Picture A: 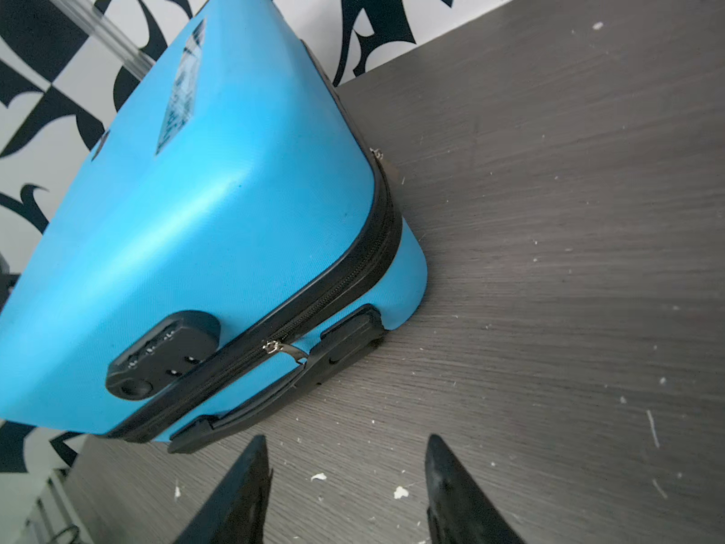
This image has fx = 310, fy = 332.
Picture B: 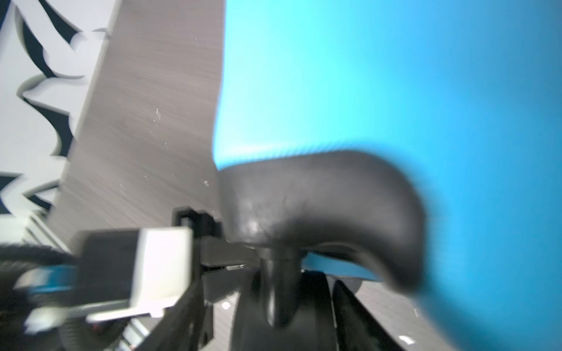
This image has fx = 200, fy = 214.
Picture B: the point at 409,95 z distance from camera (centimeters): 4.7
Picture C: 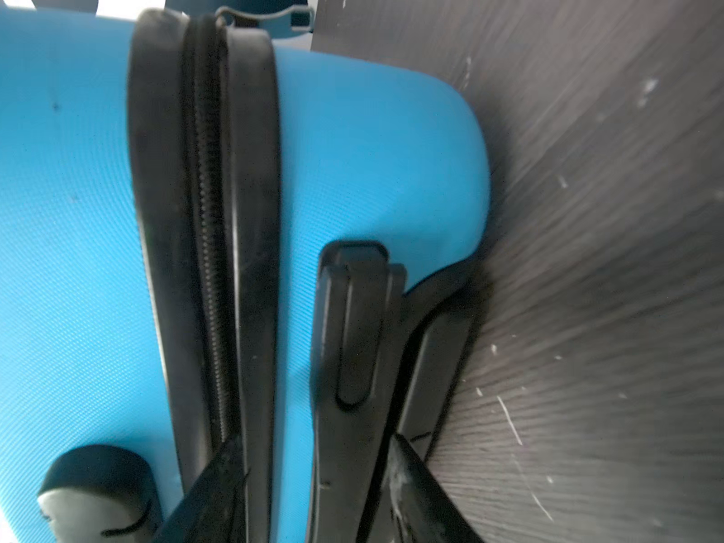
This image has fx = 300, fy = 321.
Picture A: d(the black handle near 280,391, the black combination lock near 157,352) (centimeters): 9.4
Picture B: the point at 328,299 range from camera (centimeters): 7.4
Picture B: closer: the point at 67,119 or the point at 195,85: point at 195,85
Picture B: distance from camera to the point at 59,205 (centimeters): 50.7
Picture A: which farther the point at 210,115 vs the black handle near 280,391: black handle near 280,391
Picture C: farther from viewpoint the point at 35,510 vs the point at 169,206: point at 35,510
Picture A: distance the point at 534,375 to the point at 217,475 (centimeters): 31.7
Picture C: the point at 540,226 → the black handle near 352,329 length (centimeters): 7.3
